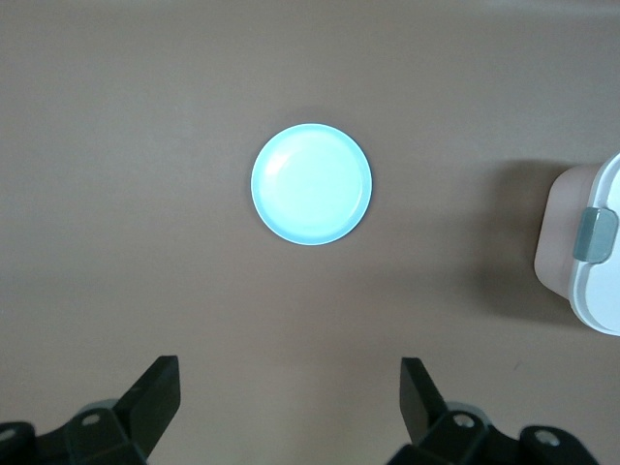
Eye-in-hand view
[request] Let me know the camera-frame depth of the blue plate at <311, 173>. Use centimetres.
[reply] The depth is 58.3 cm.
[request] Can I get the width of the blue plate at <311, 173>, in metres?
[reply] That'd be about 0.185 m.
